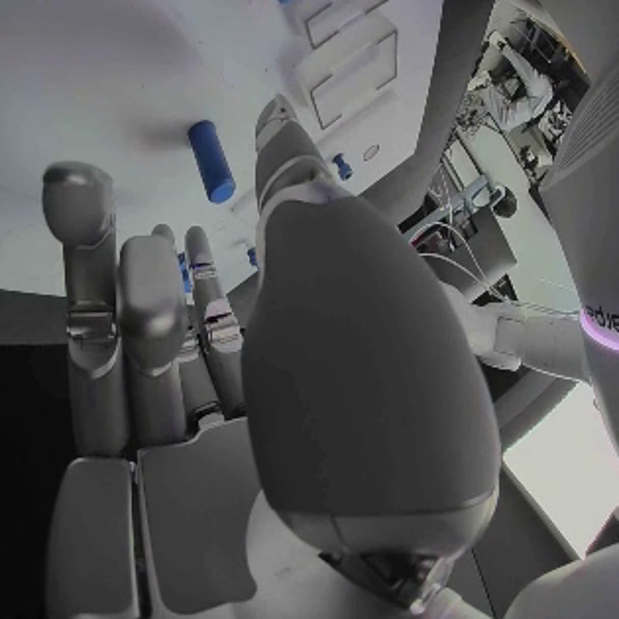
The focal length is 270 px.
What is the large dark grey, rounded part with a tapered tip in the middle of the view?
The robot hand's thumb
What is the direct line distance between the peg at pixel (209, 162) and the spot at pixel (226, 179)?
12 mm
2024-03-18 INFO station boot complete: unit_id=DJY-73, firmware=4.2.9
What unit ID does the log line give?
The unit ID in the log line is DJY-73.
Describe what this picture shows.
A grey robot hand reaches over a pale tabletop with a few blue pieces and some rectangular outlines on it, with a cluttered workspace in the background.
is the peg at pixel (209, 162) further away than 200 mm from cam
nope
